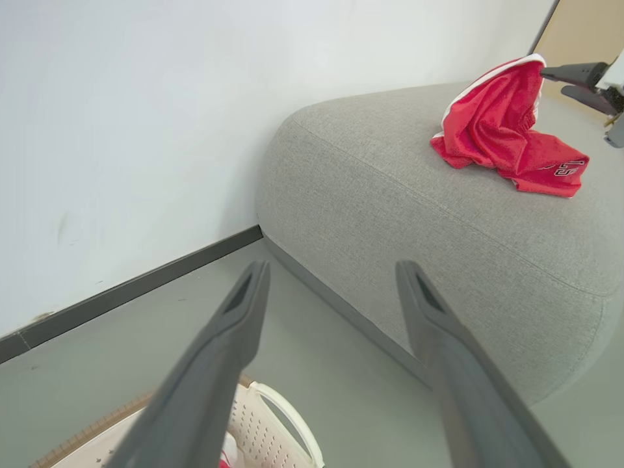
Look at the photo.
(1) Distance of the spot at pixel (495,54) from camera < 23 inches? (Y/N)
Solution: N
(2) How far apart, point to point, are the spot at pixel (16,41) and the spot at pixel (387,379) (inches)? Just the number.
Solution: 25.9
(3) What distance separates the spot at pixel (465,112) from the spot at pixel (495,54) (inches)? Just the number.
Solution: 42.7
